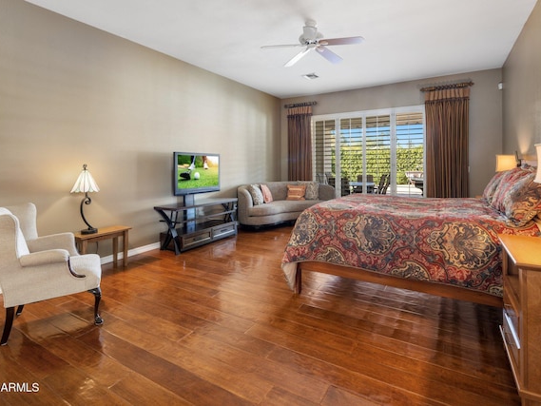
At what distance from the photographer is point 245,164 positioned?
20.0 feet

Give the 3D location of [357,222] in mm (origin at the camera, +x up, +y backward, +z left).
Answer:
(-160, -2415, -738)

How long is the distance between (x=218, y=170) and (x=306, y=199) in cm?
214

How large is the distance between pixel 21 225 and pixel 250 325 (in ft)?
6.77

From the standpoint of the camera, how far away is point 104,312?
7.75 ft

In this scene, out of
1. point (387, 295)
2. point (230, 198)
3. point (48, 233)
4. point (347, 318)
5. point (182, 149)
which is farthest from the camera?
point (230, 198)

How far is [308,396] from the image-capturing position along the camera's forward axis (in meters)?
1.46

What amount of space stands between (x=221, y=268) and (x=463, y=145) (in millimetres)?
4769

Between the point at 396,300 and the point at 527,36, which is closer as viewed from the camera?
the point at 396,300

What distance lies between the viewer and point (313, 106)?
22.1 feet

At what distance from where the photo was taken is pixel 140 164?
160 inches

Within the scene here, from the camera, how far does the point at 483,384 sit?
4.93 ft

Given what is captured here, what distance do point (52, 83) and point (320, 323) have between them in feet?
11.9

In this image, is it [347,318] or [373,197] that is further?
[373,197]

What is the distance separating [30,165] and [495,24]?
548 centimetres

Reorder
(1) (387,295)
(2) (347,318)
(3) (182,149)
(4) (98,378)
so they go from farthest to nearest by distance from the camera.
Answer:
(3) (182,149)
(1) (387,295)
(2) (347,318)
(4) (98,378)

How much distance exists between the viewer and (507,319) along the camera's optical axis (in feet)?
5.37

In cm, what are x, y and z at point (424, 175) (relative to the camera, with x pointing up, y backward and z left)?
(54, -563, -304)

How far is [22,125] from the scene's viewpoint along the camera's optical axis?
291 centimetres

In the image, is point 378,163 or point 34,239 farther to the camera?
point 378,163

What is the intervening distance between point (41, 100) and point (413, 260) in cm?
388

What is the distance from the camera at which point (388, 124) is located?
5.91 meters

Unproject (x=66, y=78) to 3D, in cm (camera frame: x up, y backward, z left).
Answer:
(138, -323, 226)
